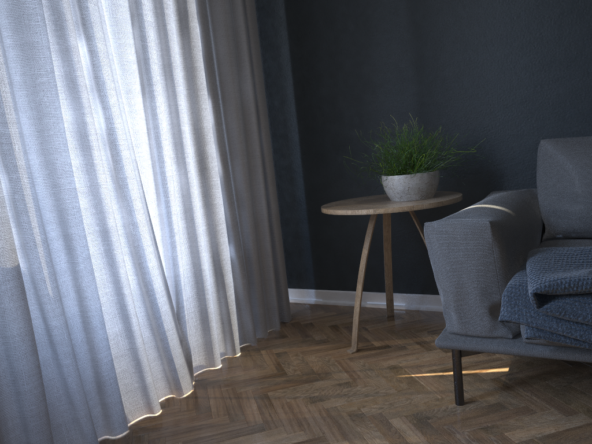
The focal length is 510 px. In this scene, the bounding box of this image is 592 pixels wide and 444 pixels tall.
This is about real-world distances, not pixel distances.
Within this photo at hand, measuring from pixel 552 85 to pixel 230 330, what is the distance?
5.62 ft

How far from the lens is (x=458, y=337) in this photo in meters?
1.60

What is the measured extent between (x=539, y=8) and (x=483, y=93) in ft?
1.27

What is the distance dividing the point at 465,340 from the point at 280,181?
62.7 inches

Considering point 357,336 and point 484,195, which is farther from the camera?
point 484,195

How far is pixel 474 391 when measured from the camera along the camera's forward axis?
5.61 ft

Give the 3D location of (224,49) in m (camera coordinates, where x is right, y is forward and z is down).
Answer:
(-0.32, 2.25, -0.79)

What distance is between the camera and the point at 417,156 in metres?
2.06

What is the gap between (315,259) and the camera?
9.46 ft

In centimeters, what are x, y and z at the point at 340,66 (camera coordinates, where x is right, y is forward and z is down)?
(22, 260, -83)

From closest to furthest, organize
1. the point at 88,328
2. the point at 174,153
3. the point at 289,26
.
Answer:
the point at 88,328 < the point at 174,153 < the point at 289,26

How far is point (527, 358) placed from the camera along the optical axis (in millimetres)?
1912

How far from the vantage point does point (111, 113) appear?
5.48ft

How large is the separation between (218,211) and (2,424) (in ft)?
3.56

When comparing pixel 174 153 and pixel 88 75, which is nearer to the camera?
pixel 88 75

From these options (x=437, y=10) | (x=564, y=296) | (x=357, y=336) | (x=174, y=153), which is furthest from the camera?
(x=437, y=10)

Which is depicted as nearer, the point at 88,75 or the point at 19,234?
the point at 19,234

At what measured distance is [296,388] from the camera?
187 cm

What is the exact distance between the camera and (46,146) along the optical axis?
4.95ft

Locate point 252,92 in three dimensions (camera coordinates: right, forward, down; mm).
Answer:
(-199, 2371, -636)

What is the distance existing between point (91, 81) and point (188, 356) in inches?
41.6

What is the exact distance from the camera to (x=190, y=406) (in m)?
1.82

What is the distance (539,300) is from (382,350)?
857 mm
